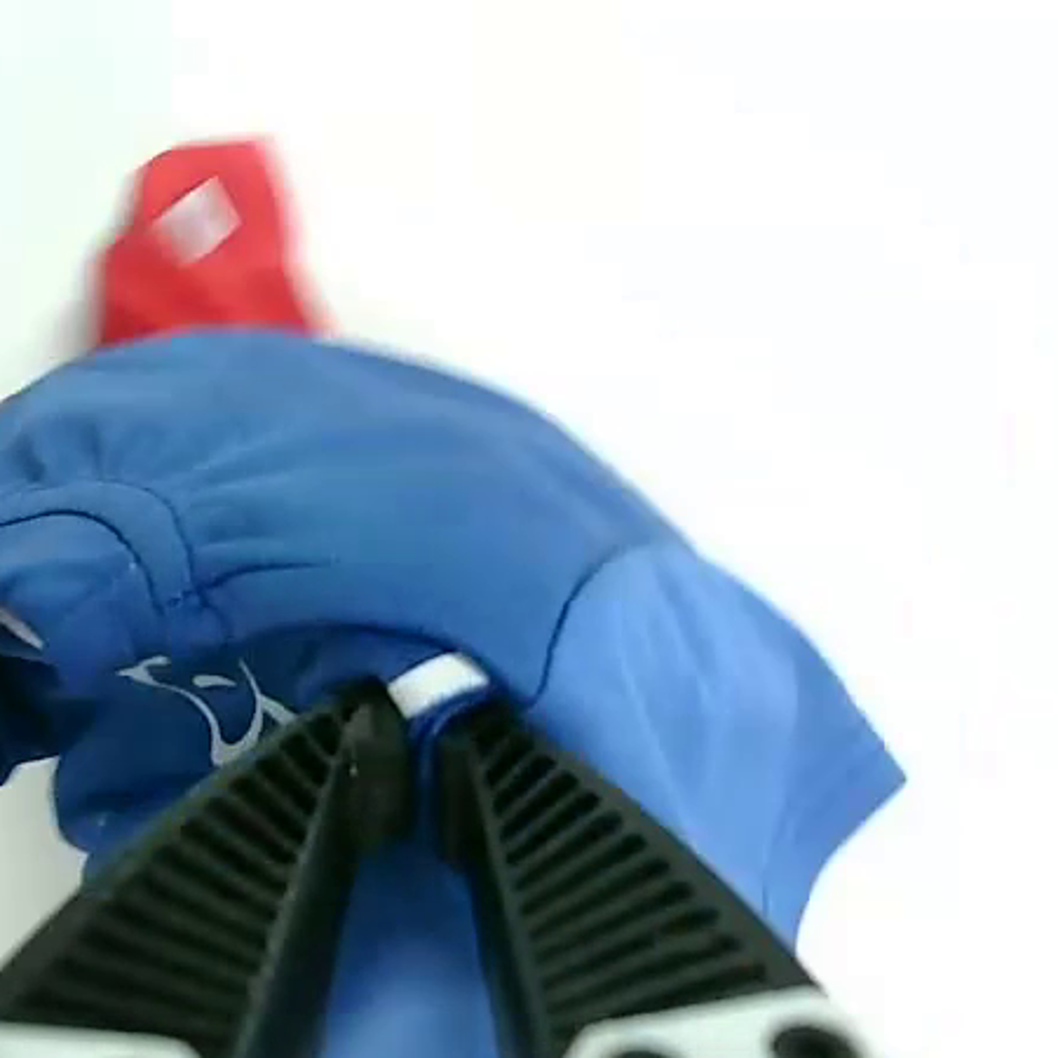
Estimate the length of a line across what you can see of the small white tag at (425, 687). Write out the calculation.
Actual span ≈ 1.0 cm
Edges: (396, 701), (473, 665)
Span in pixels = √((473 - 396)² + (701 - 665)²) = 85 px
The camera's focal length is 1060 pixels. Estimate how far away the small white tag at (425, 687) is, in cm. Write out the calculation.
Distance from the camera = focal length × actual span / span in pixels = 1060 × 1.0 / 85 = 12.5 cm
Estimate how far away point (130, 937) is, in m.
0.088
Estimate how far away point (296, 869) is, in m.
0.099
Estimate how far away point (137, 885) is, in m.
0.094
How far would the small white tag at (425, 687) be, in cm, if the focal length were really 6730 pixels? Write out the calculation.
Distance from the camera = focal length × actual span / span in pixels = 6730 × 1.0 / 85 = 79.2 cm
